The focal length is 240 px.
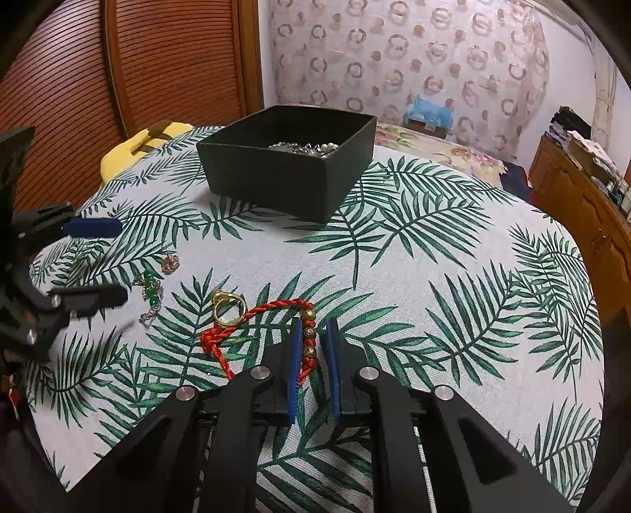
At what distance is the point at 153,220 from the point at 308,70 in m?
2.164

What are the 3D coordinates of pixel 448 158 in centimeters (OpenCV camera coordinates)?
(62.2, -50.1, 92.0)

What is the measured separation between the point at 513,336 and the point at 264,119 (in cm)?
31.5

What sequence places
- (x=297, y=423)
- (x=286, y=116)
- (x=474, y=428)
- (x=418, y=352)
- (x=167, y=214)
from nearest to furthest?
(x=474, y=428), (x=297, y=423), (x=418, y=352), (x=167, y=214), (x=286, y=116)

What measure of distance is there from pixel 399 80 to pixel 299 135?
1867 mm

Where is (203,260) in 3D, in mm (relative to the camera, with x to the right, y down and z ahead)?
(-82, -4, 166)

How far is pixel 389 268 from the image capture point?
15.7cm

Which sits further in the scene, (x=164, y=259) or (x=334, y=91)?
(x=334, y=91)

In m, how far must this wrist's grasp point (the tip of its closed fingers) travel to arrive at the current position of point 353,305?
0.028

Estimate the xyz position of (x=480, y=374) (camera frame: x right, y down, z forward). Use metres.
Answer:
(0.096, 0.063, 0.106)

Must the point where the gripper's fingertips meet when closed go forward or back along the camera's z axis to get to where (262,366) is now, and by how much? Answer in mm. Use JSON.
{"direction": "back", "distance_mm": 49}

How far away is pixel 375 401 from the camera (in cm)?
6.8

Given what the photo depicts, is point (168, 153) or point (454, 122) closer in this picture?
point (168, 153)

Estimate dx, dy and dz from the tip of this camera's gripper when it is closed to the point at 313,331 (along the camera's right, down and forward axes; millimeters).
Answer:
(-2, -1, -2)

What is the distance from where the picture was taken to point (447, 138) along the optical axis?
5.059ft

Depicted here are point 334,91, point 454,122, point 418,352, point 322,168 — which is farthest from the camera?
point 334,91

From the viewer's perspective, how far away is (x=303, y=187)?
0.165 metres

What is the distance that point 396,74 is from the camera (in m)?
1.377

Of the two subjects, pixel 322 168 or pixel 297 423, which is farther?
pixel 322 168

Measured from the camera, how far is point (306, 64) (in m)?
1.556

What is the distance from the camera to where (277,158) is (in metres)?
0.154

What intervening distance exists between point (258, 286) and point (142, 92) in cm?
100.2

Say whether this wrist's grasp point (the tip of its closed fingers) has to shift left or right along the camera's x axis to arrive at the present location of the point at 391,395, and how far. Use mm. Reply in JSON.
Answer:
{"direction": "right", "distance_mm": 24}

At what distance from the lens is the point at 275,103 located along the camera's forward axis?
195.7 centimetres

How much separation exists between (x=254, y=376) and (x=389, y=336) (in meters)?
0.081

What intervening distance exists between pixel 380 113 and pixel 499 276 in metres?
2.041

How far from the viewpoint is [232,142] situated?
214mm
